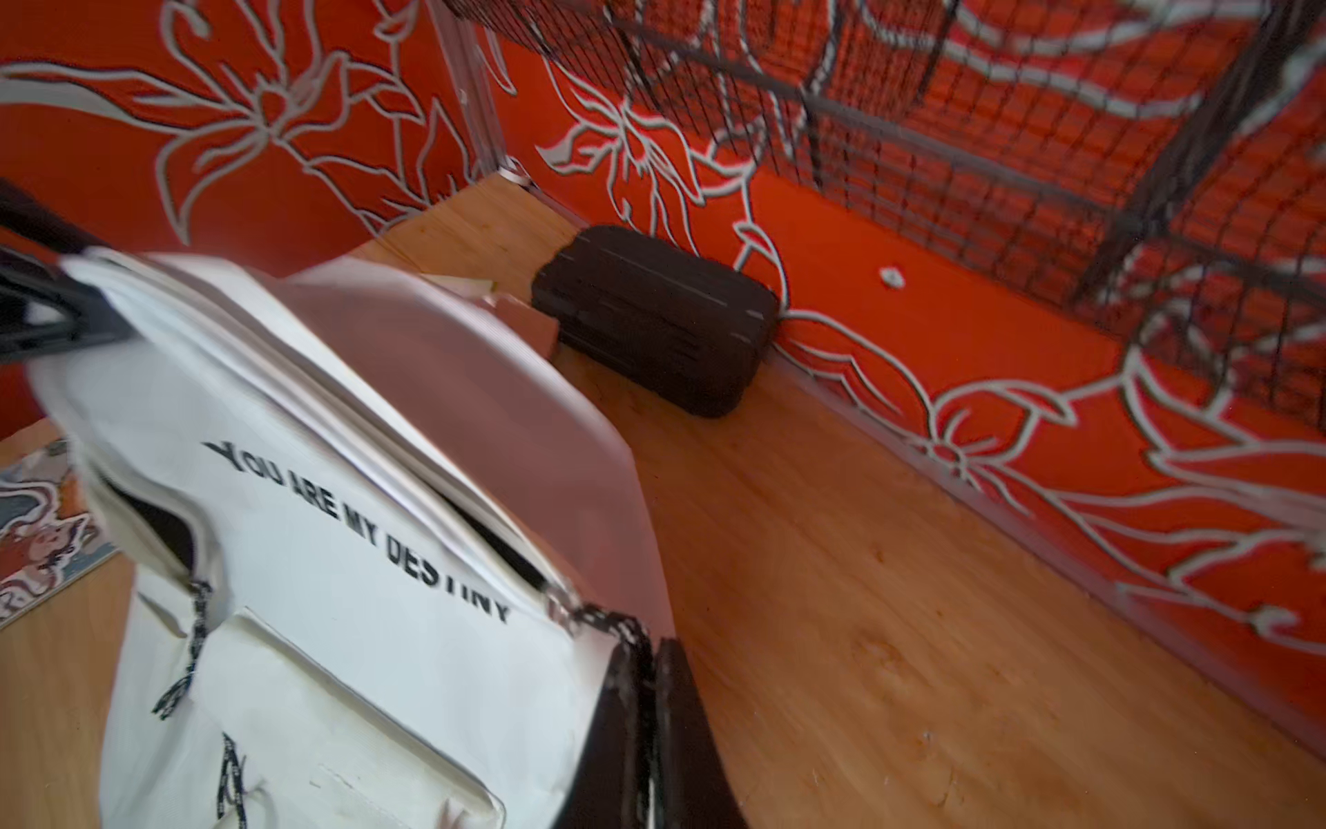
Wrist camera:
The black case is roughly 14.3 centimetres across.
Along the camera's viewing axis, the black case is 46.0 centimetres out.
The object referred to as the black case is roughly 24.5 centimetres long.
